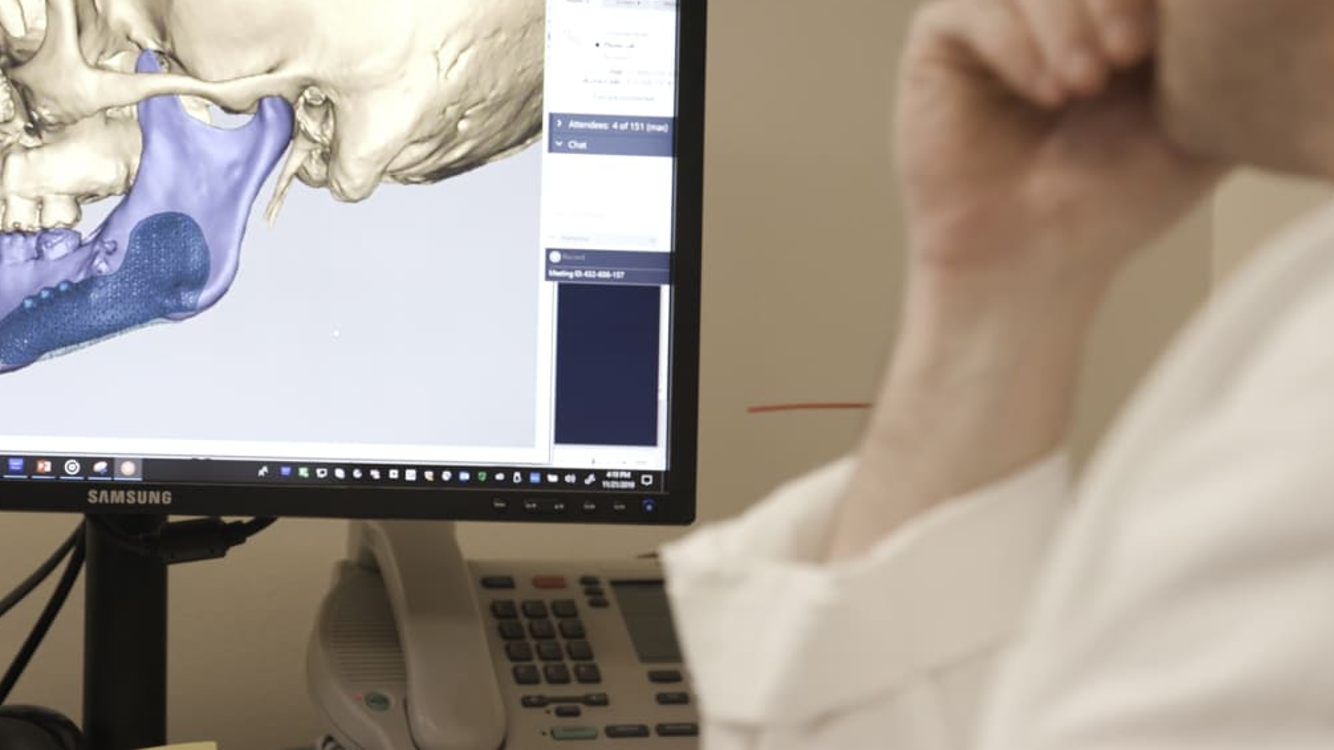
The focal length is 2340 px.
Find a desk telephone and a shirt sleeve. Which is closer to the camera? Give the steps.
Desk telephone: pixel (492, 648), depth ≈ 121.3 cm
Shirt sleeve: pixel (857, 616), depth ≈ 83.7 cm
Compare the depths: 83.7 < 121.3
Closer to the camera: shirt sleeve
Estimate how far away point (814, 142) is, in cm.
147.0
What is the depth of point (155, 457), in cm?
120.9
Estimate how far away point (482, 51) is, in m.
1.227
